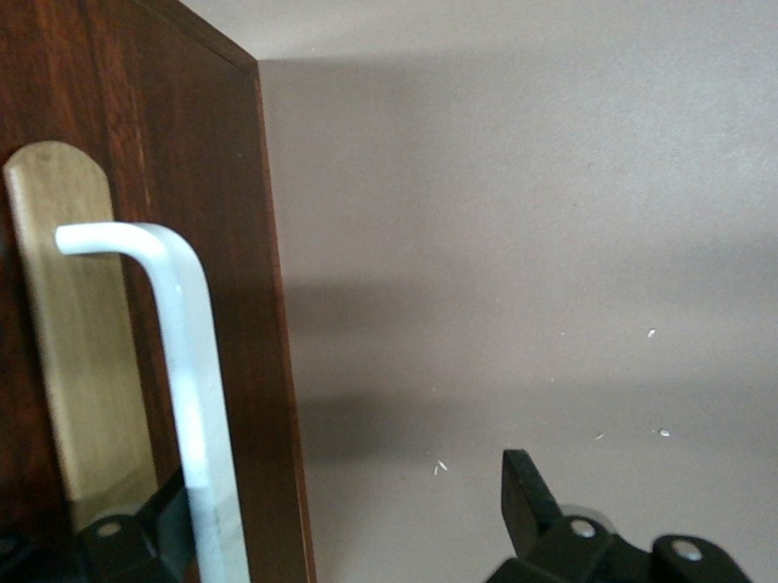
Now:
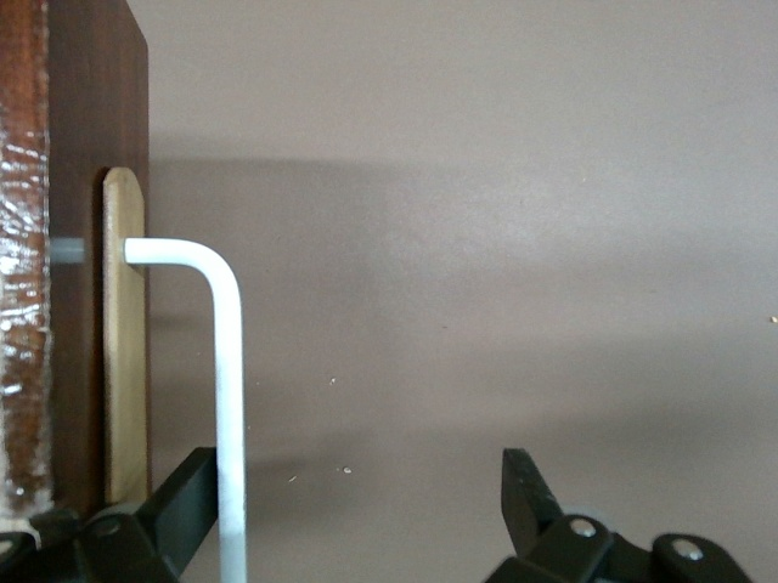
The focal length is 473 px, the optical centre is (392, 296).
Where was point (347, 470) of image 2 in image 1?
[664, 431]
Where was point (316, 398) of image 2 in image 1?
[631, 350]
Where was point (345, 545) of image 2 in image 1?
[659, 510]
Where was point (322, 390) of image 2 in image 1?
[639, 341]
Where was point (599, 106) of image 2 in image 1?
out of view
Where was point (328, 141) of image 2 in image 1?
[658, 27]
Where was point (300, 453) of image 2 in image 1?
[610, 409]
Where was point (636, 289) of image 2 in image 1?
out of view
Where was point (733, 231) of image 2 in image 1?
out of view
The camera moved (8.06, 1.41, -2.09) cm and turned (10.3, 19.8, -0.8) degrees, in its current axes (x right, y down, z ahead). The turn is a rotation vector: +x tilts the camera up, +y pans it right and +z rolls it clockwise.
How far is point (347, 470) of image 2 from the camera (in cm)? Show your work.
Same point in image 1: (664, 431)
Lens distortion: small
With the camera's turn undone = (664, 431) rotated by (-10.3, -19.8, 0.8) degrees = (484, 508)
Parallax in x = 484 - 347 = 137 px
Pixels from centre = 484 - 392 = 92 px
Depth = (focal length * move right - pixels from centre * move ahead) / parallax = (473 * 8.06 - 92 * (-2.09)) / 137 = (3812.38 - (-192.28)) / 137 = 4004.66 / 137 = 29.2 cm
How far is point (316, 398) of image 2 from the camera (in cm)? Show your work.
Same point in image 1: (631, 350)
Lens distortion: small
With the camera's turn undone = (631, 350) rotated by (-10.3, -19.8, 0.8) degrees = (453, 431)
Parallax in x = 453 - 316 = 137 px
Pixels from centre = 453 - 392 = 61 px
Depth = (focal length * move right - pixels from centre * move ahead) / parallax = (473 * 8.06 - 61 * (-2.09)) / 137 = (3812.38 - (-127.49)) / 137 = 3939.87 / 137 = 28.8 cm
